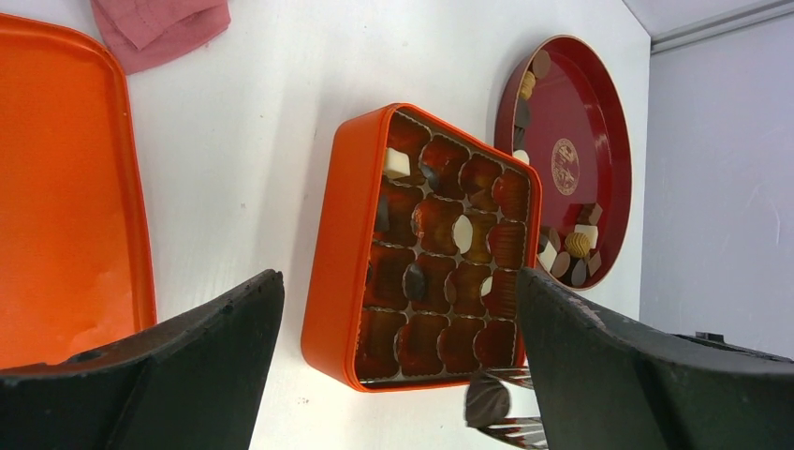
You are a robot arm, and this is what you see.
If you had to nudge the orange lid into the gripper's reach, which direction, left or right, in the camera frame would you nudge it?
right
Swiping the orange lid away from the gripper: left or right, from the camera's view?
left
